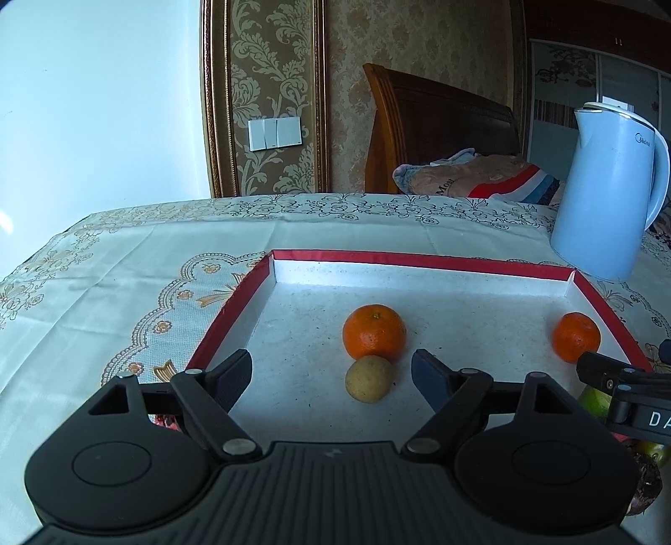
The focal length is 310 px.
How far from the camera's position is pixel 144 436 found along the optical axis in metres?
0.056

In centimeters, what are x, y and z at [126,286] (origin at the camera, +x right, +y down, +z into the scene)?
(-23.2, 0.9, 30.0)

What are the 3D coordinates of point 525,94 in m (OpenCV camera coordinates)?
(1.880, -1.798, 2.228)

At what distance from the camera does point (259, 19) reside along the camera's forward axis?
64.0 centimetres

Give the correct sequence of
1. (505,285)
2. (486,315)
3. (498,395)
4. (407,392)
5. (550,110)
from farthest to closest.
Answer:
(550,110) → (505,285) → (486,315) → (407,392) → (498,395)

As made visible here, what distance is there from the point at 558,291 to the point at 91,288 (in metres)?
0.524

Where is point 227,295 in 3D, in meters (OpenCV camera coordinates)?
(-0.100, 0.016, 0.290)

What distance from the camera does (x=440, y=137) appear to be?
1.295 meters

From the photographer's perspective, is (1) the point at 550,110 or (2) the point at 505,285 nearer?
(2) the point at 505,285

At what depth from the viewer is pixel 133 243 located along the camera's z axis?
399 millimetres

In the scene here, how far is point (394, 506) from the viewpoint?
43 mm

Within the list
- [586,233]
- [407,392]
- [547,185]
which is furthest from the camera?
[547,185]

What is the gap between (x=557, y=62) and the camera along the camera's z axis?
2.112m

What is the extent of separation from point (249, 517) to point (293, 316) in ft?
0.719

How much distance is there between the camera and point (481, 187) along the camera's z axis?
3.155 feet

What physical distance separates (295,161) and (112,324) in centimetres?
80.7

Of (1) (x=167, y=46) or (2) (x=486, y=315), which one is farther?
(1) (x=167, y=46)

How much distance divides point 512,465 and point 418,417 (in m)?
0.133

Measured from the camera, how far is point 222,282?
1.017ft

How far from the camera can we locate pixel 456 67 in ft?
4.637

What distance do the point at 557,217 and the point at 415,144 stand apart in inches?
35.77

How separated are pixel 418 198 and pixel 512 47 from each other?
8.486 feet

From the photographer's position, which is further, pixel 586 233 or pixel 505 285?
pixel 586 233
